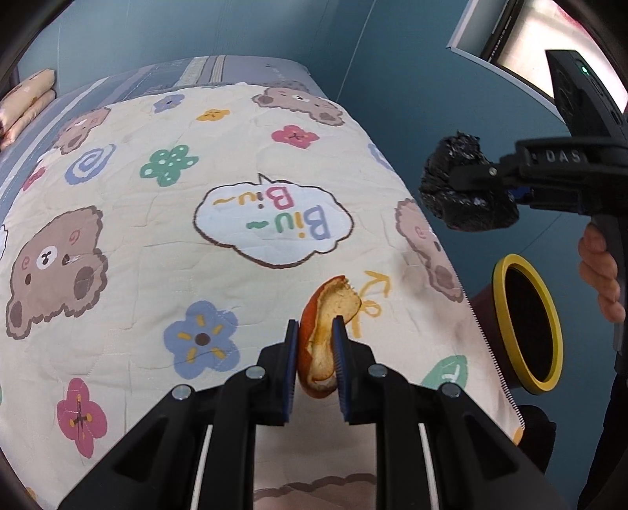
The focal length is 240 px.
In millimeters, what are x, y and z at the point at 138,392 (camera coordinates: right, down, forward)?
(-160, 115, 154)

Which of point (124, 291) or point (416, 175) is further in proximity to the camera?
point (416, 175)

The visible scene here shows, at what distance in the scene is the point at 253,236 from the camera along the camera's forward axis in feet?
0.884

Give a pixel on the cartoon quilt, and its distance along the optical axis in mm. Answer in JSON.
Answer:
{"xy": [156, 243], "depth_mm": 237}

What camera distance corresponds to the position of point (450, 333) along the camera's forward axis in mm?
250

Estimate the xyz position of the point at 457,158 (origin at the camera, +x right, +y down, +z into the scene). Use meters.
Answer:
(0.105, -0.080, 0.141)

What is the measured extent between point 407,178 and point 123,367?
1.048m

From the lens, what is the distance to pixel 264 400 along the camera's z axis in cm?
6.8

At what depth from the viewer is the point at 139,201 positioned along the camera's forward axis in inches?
10.06

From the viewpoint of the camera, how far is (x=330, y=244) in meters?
0.287

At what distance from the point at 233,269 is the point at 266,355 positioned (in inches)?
6.77

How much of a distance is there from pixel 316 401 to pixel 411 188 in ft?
3.010

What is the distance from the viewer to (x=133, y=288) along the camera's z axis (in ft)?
0.674

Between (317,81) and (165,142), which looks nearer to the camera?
(165,142)

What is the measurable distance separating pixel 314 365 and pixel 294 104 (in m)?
0.541

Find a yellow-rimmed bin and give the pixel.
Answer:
[526,325]

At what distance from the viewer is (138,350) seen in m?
0.176

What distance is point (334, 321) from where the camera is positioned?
114 millimetres
